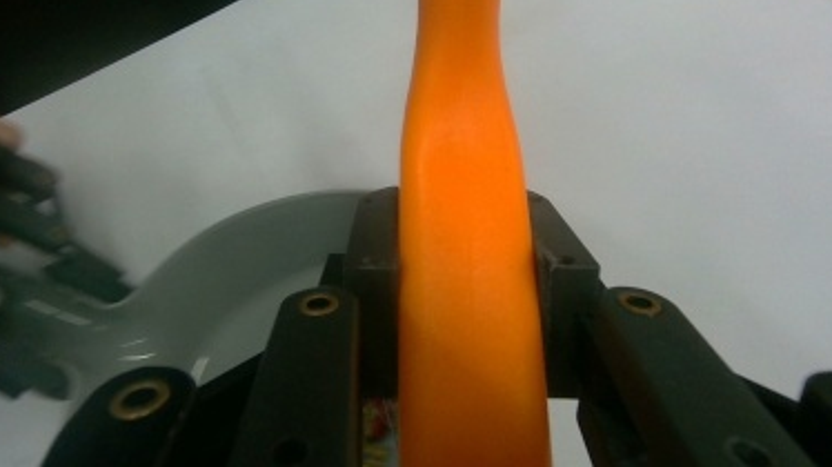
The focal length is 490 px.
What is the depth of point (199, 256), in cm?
19.8
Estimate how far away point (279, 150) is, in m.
0.261
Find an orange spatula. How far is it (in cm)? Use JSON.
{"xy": [459, 267], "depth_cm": 7.9}
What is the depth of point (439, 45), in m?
0.094
